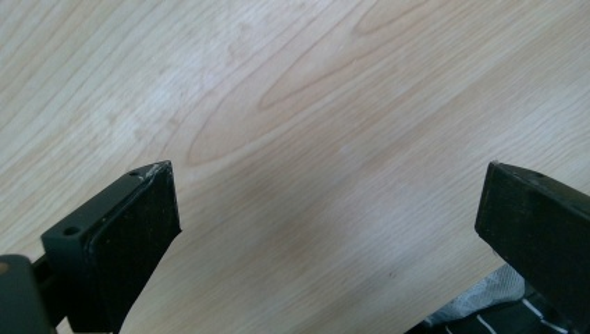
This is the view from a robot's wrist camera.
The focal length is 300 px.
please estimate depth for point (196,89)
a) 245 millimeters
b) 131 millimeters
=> b)
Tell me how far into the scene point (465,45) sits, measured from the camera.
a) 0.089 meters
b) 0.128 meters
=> b)
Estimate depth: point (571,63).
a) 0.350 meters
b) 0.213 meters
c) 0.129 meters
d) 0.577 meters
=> c)
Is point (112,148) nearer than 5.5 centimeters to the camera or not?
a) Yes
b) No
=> b)
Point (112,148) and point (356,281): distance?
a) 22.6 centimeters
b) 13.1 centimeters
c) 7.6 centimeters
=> b)
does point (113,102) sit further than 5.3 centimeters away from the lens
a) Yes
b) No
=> a)
